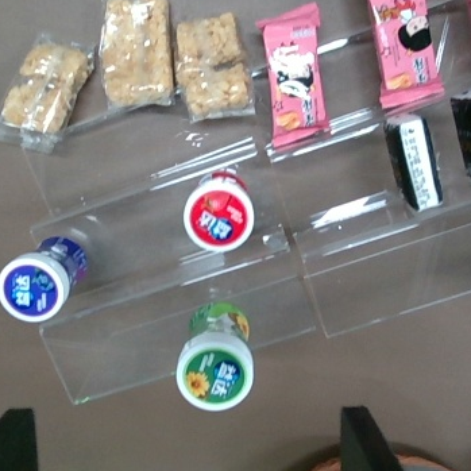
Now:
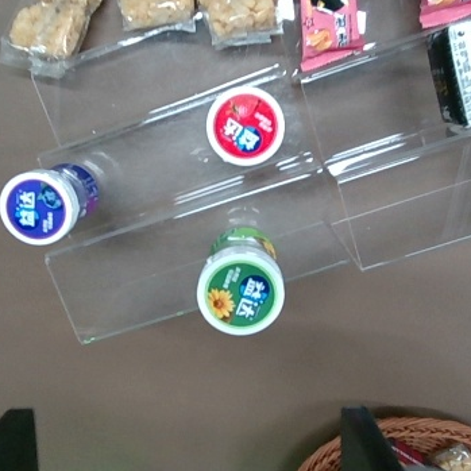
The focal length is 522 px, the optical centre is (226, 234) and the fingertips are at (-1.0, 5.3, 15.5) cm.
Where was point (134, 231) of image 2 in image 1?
[120, 304]
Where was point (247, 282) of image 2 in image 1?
[221, 366]
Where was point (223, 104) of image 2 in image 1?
[198, 199]
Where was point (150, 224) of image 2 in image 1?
[135, 298]
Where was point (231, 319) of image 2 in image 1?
[207, 397]
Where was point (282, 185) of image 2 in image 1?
[254, 264]
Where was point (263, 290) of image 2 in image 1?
[235, 373]
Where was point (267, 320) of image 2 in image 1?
[239, 397]
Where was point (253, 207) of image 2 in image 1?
[228, 282]
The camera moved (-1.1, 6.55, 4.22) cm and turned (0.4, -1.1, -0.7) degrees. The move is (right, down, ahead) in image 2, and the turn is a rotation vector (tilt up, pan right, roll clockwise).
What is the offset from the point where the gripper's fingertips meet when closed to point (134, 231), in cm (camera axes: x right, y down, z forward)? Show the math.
Same point in image 1: (120, 304)
Lens distortion: small
With the camera's turn undone = (120, 304) rotated by (-0.4, 1.1, 0.7) degrees = (129, 306)
Disparity in y = 306 - 231 = 75 px
Pixels from centre = 306 - 234 = 72 px
Depth = (focal length · move down - pixels from centre · move ahead) / disparity = (522 · 6.55 - 72 · 4.22) / 75 = (3419.1 - 303.84) / 75 = 3115.26 / 75 = 41.5 cm
Right of the camera = (x - centre x) · depth / focal length = (134 - 226) · 41.5 / 522 = -7.3 cm
Down from the camera = (y - centre y) · depth / focal length = (231 - 234) · 41.5 / 522 = -0.2 cm
From the fingertips = (right, down, depth) - fingertips = (-7.3, -0.2, 41.5) - (-1.0, 5.3, 15.5) = (-6.3, -5.5, 26.0) cm
Would closing now pinch that exact spot? no
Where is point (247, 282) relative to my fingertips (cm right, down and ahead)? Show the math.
Same point in image 1: (221, 366)
Lens distortion: small
With the camera's turn undone = (221, 366) rotated by (-0.4, 1.1, 0.7) degrees = (229, 370)
Disparity in y = 370 - 282 = 88 px
Pixels from centre = 370 - 234 = 136 px
Depth = (focal length · move down - pixels from centre · move ahead) / disparity = (522 · 6.55 - 136 · 4.22) / 88 = (3419.1 - 573.92) / 88 = 2845.18 / 88 = 32.3 cm
Right of the camera = (x - centre x) · depth / focal length = (247 - 226) · 32.3 / 522 = 1.3 cm
Down from the camera = (y - centre y) · depth / focal length = (282 - 234) · 32.3 / 522 = 3.0 cm
From the fingertips = (right, down, depth) - fingertips = (1.3, 3.0, 32.3) - (-1.0, 5.3, 15.5) = (2.3, -2.3, 16.8) cm
Would closing now pinch that exact spot? no
